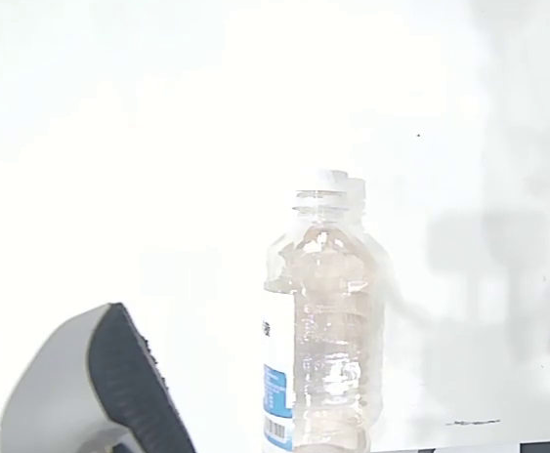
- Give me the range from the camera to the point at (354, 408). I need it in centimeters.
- About 26.3 centimeters
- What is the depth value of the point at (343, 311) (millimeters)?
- About 270 millimeters
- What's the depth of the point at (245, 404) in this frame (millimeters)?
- About 320 millimeters
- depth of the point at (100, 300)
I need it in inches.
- About 13.8 inches
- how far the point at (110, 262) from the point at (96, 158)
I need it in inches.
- About 2.7 inches
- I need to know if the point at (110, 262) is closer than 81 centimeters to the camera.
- Yes
